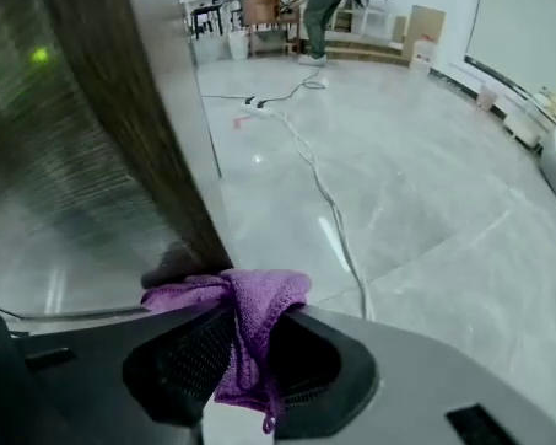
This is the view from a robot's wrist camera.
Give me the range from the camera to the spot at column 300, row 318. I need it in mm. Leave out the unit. 87
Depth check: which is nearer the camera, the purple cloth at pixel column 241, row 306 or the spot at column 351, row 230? purple cloth at pixel column 241, row 306
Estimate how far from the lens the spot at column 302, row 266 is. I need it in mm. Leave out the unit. 423
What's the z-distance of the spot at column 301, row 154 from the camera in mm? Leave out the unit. 635
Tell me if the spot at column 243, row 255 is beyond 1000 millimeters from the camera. no
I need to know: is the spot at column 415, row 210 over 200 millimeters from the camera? yes
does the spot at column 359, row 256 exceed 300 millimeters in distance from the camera yes
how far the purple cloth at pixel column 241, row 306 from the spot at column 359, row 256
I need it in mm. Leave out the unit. 401
